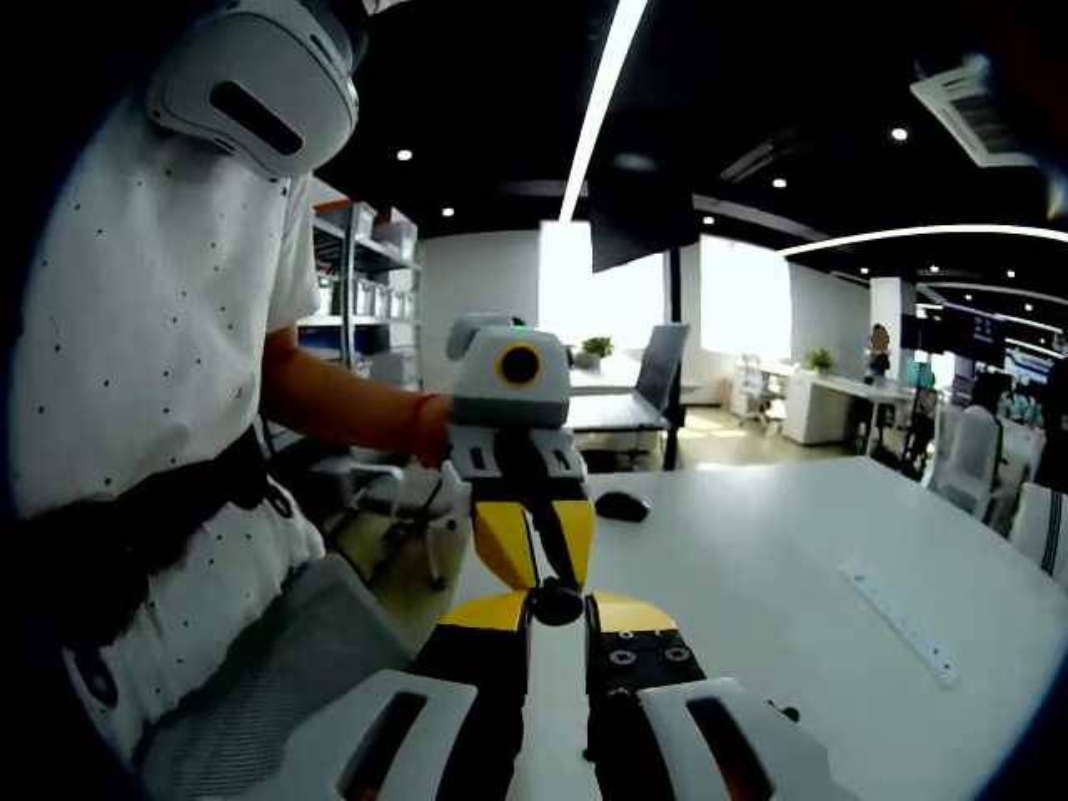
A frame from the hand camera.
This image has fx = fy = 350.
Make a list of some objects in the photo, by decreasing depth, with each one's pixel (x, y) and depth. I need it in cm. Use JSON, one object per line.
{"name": "white office chair", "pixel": [765, 397], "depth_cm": 393.4}
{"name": "green potted plant", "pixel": [820, 361], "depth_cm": 337.0}
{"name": "green potted plant", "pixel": [593, 351], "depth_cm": 335.7}
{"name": "white desk", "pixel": [818, 406], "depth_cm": 313.5}
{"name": "white storage bin", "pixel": [382, 292], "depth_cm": 225.3}
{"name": "white storage bin", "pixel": [364, 297], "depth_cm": 196.0}
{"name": "white storage bin", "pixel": [364, 216], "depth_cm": 178.5}
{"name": "black computer mouse", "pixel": [621, 506], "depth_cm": 61.9}

